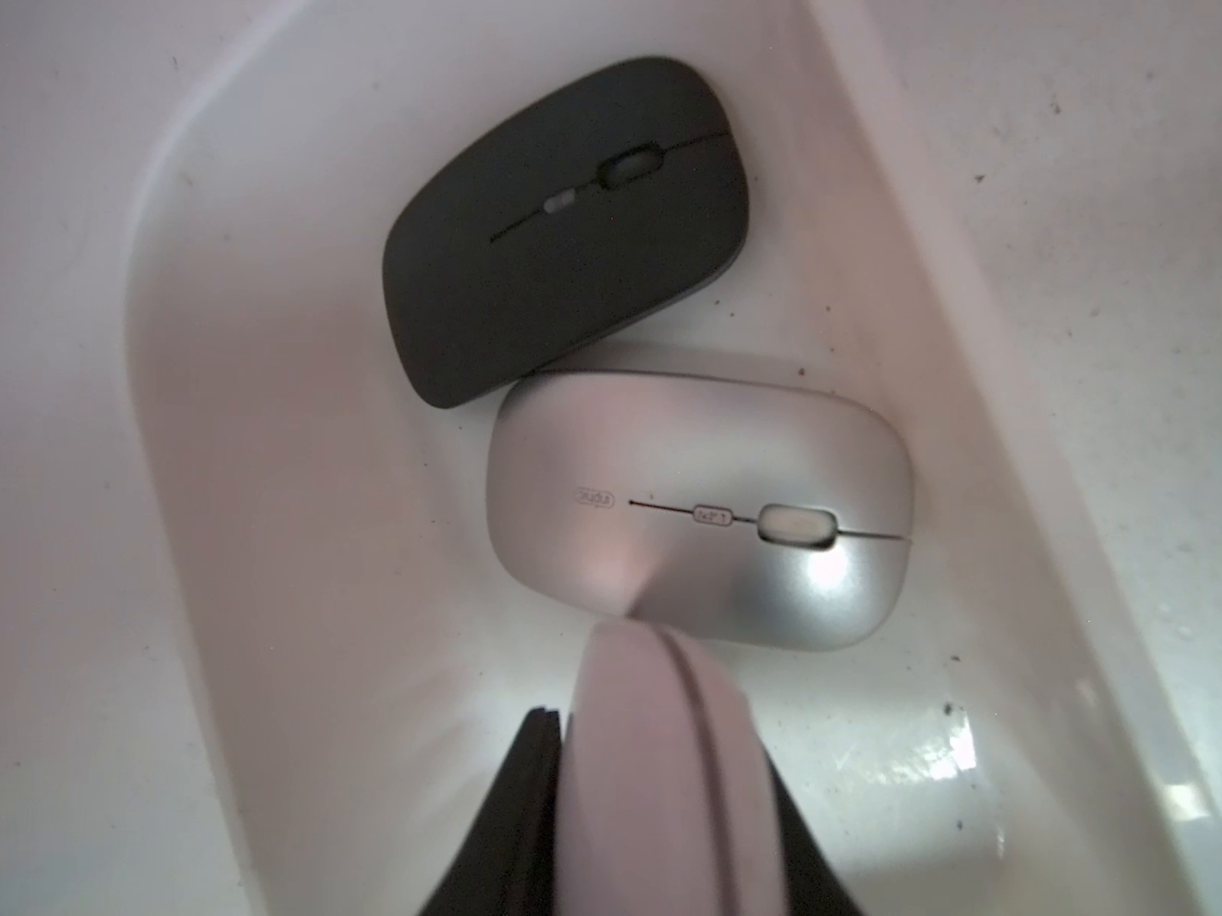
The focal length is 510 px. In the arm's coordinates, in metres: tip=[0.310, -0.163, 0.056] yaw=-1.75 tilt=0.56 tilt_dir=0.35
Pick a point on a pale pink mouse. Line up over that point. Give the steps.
Pale pink mouse: at (638, 780)
Where the gripper would land: (659, 742)
Offset right in the image ≈ 0.004 m
Offset up in the image ≈ 0.007 m (as if seen from straight overhead; perspective puts the point's pixel below the landing spot)
Image right, in the arm's axes = (cos(yaw), sin(yaw)) = (cos(-1.75), sin(-1.75)) = (-0.178, -0.984)
Image up, in the arm's axes = (-sin(yaw), cos(yaw)) = (0.984, -0.178)
Move = offset right · image right + offset up · image up = 0.004 · (-0.178, -0.984) + 0.007 · (0.984, -0.178) = (0.006, -0.005) m
Target = tip + move = (0.310, -0.163) + (0.006, -0.005) = (0.316, -0.168) m
Distance to move = √(0.006² + (-0.005)²) = 0.008 m
Lined up already (within 0.02 m)? 0.008 < 0.02, so yes
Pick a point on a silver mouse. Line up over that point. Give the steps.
Silver mouse: at (700, 508)
Where the gripper would land: (659, 742)
Offset right in the image ≈ 0.003 m
Offset up in the image ≈ 0.038 m
Image right, in the arm's axes = (cos(yaw), sin(yaw)) = (cos(-1.75), sin(-1.75)) = (-0.178, -0.984)
Image up, in the arm's axes = (-sin(yaw), cos(yaw)) = (0.984, -0.178)
Move = offset right · image right + offset up · image up = 0.003 · (-0.178, -0.984) + 0.038 · (0.984, -0.178) = (0.037, -0.010) m
Target = tip + move = (0.310, -0.163) + (0.037, -0.010) = (0.347, -0.173) m
Distance to move = √(0.037² + (-0.010)²) = 0.038 m
Lined up already (within 0.02 m)? 0.038 ≥ 0.02, so no
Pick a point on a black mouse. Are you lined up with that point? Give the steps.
Black mouse: at (564, 231)
Where the gripper would land: (659, 742)
Offset right in the image ≈ -0.031 m
Offset up in the image ≈ 0.101 m
Image right, in the arm's axes = (cos(yaw), sin(yaw)) = (cos(-1.75), sin(-1.75)) = (-0.178, -0.984)
Image up, in the arm's axes = (-sin(yaw), cos(yaw)) = (0.984, -0.178)
Move = offset right · image right + offset up · image up = -0.031 · (-0.178, -0.984) + 0.101 · (0.984, -0.178) = (0.105, 0.013) m
Target = tip + move = (0.310, -0.163) + (0.105, 0.013) = (0.415, -0.150) m
Distance to move = √(0.105² + 0.013²) = 0.106 m
Lined up (within 0.02 m)? 0.106 ≥ 0.02, so no
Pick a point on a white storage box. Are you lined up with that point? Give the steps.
White storage box: at (182, 332)
Where the gripper would land: (659, 742)
Offset right in the image ≈ -0.120 m
Offset up in the image ≈ 0.078 m
Image right, in the arm's axes = (cos(yaw), sin(yaw)) = (cos(-1.75), sin(-1.75)) = (-0.178, -0.984)
Image up, in the arm's axes = (-sin(yaw), cos(yaw)) = (0.984, -0.178)
Move = offset right · image right + offset up · image up = -0.120 · (-0.178, -0.984) + 0.078 · (0.984, -0.178) = (0.098, 0.104) m
Target = tip + move = (0.310, -0.163) + (0.098, 0.104) = (0.408, -0.059) m
Distance to move = √(0.098² + 0.104²) = 0.143 m
Lined up (within 0.02 m)? 0.143 ≥ 0.02, so no
